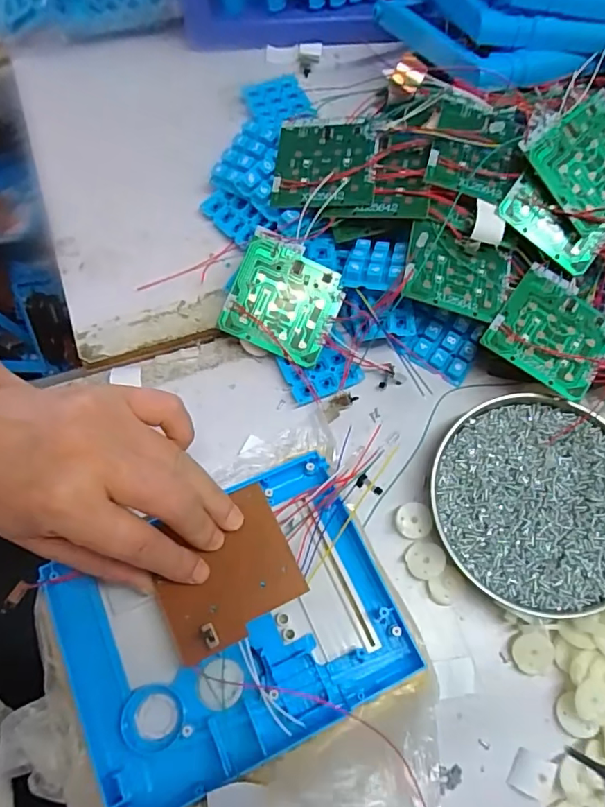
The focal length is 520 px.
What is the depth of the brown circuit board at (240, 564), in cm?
27.7
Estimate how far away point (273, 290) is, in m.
0.351
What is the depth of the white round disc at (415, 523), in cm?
32.9
